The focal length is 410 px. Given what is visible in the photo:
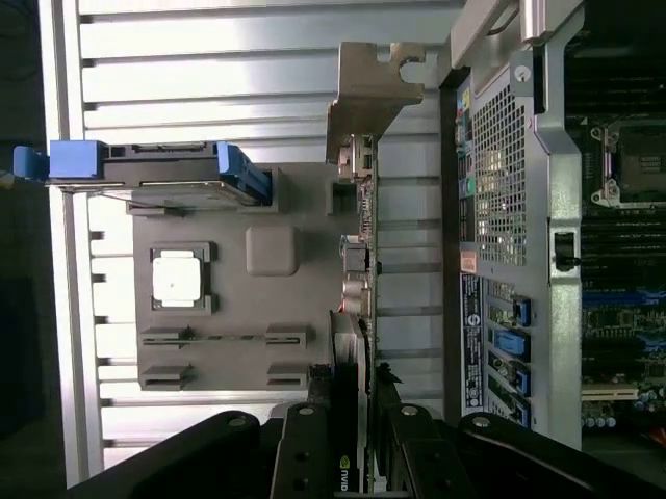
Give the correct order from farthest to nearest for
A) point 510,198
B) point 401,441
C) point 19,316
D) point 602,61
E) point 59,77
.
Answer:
1. point 19,316
2. point 59,77
3. point 602,61
4. point 510,198
5. point 401,441

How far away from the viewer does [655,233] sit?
351mm

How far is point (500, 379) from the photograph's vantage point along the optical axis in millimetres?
320

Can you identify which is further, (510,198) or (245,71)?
(245,71)

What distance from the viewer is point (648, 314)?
35.5 cm

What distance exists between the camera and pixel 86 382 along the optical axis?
0.39 metres

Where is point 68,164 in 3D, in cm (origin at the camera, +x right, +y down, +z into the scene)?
(-14.2, -4.8, 21.8)

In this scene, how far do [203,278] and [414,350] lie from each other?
0.20 m

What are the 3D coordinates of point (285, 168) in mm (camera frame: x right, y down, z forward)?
(-42, -77, 371)

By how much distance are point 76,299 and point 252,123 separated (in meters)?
0.24

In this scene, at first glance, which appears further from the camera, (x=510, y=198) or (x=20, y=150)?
(x=510, y=198)

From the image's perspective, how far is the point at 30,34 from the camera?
4.049ft

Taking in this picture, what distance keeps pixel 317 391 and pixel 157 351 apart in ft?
0.97

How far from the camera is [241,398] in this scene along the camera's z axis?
38.3 cm

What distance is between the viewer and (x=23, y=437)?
1.29 metres

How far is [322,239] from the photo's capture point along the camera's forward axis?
1.221 ft

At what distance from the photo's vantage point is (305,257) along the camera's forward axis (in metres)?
0.37

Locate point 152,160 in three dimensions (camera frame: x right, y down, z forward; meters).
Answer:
(-0.098, -0.051, 0.222)

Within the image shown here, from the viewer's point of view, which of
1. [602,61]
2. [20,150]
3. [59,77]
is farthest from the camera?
[59,77]

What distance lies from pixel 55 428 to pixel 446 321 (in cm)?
143.4

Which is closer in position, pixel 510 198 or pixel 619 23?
pixel 510 198

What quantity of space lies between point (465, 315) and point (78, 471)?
39.2cm

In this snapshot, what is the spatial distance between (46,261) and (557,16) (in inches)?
57.92
